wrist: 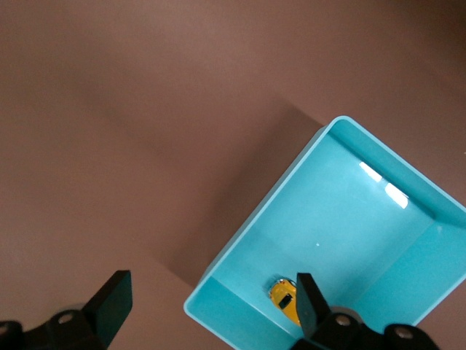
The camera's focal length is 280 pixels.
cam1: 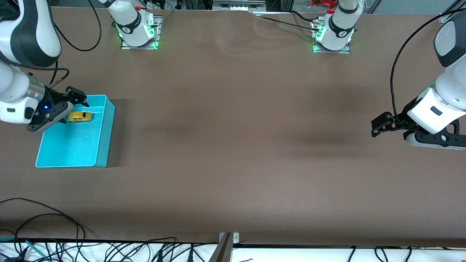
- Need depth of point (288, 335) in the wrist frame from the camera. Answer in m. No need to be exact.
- 0.45 m
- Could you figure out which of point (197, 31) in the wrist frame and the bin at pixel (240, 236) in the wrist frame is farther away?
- Point (197, 31) in the wrist frame
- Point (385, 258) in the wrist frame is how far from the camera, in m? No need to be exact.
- 0.41 m
